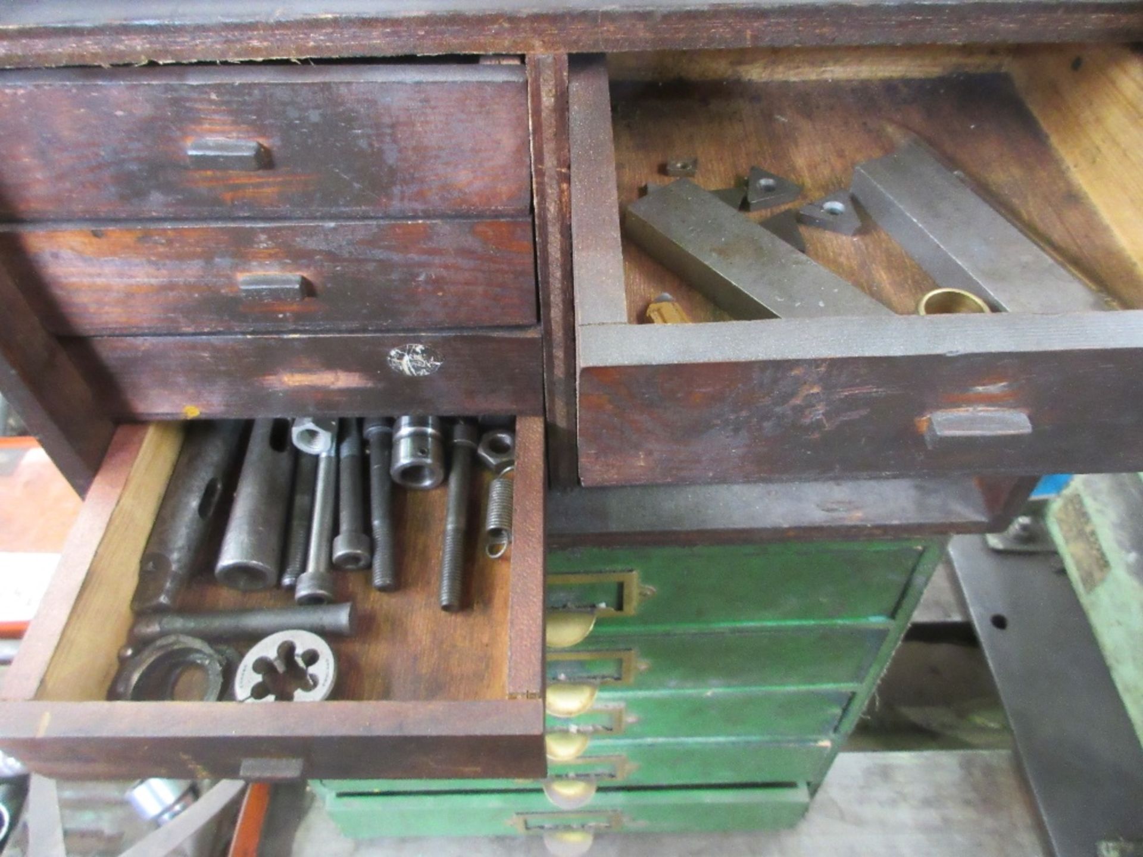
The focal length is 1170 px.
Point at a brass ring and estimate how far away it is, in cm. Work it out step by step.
Location: (950, 303)
Edges: (917, 303), (990, 306)
Span in the image = √((990 - 917)² + (306 - 303)²) = 73 px
Real span ≈ 3.0 cm
Distance = focal length · real span / span in the image = 1170 · 3.0 / 73 = 48.1 cm
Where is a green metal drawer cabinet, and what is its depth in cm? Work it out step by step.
Location: (680, 689)
Edges: (356, 835), (941, 547)
Span in the image = √((941 - 356)² + (835 - 547)²) = 652 px
Real span ≈ 39.4 cm
Distance = focal length · real span / span in the image = 1170 · 39.4 / 652 = 70.7 cm
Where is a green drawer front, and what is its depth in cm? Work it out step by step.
Location: (634, 766)
Edges: (319, 788), (827, 757)
Span in the image = √((827 - 319)² + (788 - 757)²) = 509 px
Real span ≈ 34.3 cm
Distance = focal length · real span / span in the image = 1170 · 34.3 / 509 = 78.8 cm
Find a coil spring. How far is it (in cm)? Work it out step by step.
Location: (500, 514)
Edges: (494, 559), (505, 470)
Span in the image = √((505 - 494)² + (559 - 470)²) = 90 px
Real span ≈ 4.1 cm
Distance = focal length · real span / span in the image = 1170 · 4.1 / 90 = 53.3 cm
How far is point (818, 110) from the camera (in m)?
0.570
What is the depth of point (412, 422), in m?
0.555
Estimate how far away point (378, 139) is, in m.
0.435
